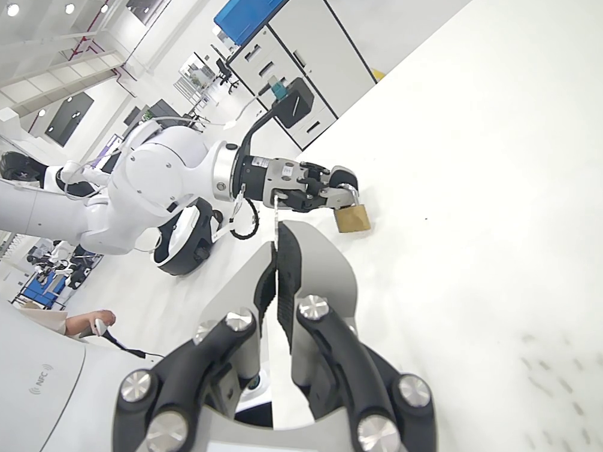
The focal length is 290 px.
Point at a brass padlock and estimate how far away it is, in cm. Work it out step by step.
Position in the image: (353, 218)
Edges: (334, 212), (363, 205)
Apparent size = √((363 - 334)² + (212 - 205)²) = 30 px
Physical size ≈ 3.7 cm
Distance = focal length · physical size / apparent size = 290 · 3.7 / 30 = 35.8 cm
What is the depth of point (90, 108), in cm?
526.7
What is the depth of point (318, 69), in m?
1.730
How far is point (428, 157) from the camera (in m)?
0.361
